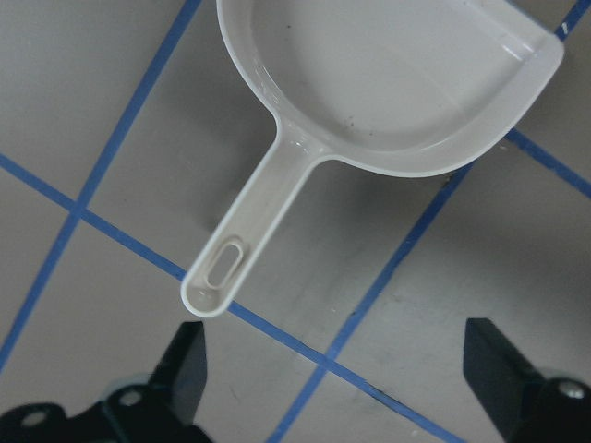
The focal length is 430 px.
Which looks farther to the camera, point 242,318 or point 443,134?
point 242,318

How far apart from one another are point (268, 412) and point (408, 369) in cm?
12.8

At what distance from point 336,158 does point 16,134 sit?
0.834 feet

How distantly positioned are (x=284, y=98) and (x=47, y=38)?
0.184m

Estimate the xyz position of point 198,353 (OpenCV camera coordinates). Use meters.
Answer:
(-0.032, 0.040, 0.131)

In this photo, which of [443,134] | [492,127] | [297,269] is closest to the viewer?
[492,127]

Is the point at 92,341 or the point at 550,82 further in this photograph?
the point at 92,341

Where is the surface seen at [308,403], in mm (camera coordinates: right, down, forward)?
(5, 161, 377)

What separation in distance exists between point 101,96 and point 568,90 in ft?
1.162

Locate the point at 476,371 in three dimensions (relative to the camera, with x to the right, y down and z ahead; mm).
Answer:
(54, 47, 133)

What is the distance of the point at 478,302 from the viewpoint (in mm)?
356

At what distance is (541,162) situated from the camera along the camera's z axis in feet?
1.094

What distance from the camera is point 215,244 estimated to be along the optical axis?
0.264 m

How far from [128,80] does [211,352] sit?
0.753 feet

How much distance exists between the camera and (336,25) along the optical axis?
0.314 metres

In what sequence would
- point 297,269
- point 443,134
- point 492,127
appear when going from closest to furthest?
point 492,127 < point 443,134 < point 297,269

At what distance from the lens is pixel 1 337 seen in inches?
14.54

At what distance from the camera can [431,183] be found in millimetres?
338

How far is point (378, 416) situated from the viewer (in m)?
0.378

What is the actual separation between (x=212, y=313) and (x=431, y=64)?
234mm

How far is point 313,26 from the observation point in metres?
0.314

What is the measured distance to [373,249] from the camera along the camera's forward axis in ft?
1.147

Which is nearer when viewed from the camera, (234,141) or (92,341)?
(234,141)
